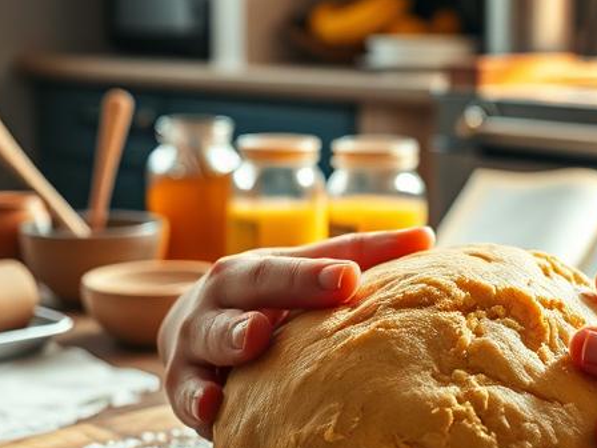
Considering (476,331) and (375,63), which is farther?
(375,63)

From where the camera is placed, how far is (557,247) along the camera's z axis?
3.50ft

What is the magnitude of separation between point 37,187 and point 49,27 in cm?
251

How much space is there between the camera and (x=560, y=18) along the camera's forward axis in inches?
91.2

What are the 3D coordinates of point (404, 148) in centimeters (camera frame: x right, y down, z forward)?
(10, -7, 108)

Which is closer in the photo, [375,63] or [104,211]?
[104,211]

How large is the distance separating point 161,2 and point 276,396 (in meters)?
2.76

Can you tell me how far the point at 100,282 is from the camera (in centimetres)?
105

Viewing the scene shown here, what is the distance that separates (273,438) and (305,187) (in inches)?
20.5

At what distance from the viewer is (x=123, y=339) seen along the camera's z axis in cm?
104

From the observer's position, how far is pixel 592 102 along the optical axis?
1.80 metres

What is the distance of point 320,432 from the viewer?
1.90 feet

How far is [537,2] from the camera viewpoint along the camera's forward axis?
2279mm

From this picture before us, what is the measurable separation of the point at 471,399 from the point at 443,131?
1.53m

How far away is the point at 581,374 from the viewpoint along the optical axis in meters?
0.59

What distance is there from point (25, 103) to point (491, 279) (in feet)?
10.1

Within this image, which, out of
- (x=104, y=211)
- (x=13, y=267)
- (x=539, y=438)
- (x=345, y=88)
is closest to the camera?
(x=539, y=438)

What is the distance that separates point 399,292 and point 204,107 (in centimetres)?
216

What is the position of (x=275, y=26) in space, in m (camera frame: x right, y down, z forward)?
(-0.05, -0.47, 2.90)

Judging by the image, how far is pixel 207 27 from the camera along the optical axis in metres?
3.02

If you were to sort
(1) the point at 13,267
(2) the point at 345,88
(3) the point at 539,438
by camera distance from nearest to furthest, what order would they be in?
(3) the point at 539,438 → (1) the point at 13,267 → (2) the point at 345,88

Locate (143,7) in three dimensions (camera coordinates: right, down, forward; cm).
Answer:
(-42, -59, 335)

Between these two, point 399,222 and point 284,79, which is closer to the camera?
point 399,222
